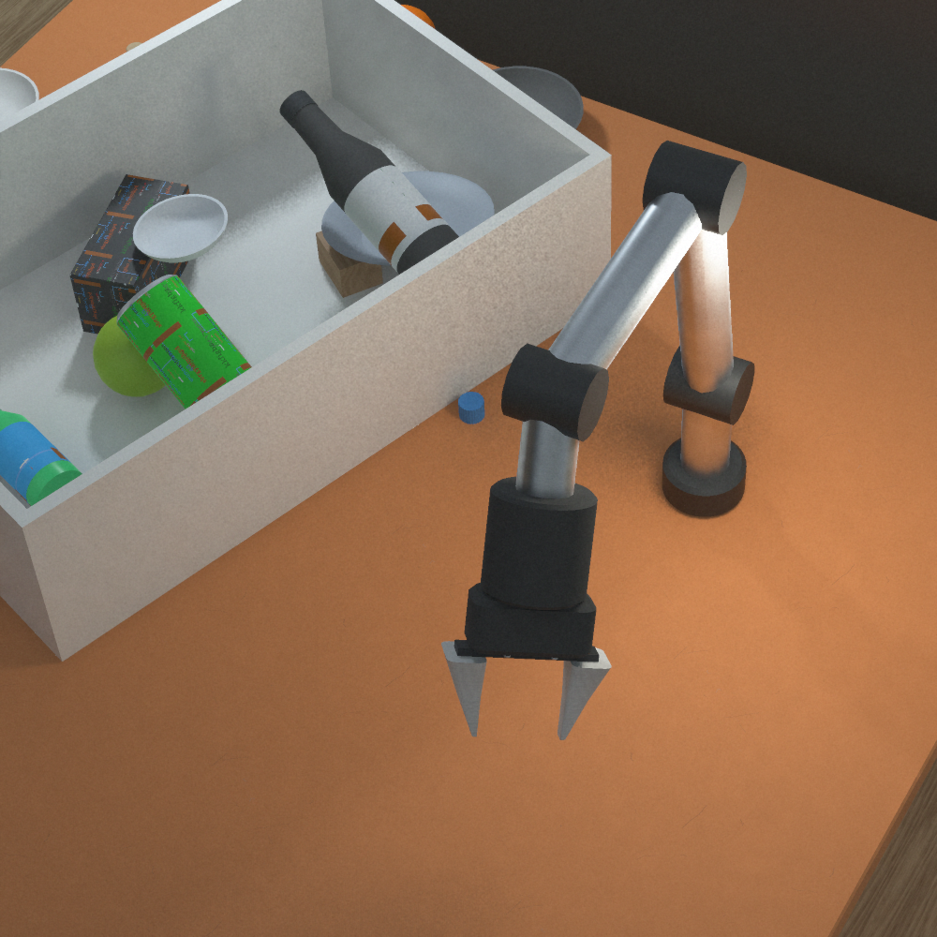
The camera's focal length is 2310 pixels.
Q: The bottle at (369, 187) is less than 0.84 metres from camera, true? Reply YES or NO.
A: NO
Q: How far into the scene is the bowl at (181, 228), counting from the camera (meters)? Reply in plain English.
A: I'd estimate 2.06 metres.
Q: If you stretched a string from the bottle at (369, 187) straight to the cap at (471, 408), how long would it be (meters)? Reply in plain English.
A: approx 0.21 metres
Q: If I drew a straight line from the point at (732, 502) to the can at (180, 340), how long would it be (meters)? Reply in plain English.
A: Estimated: 0.48 metres.
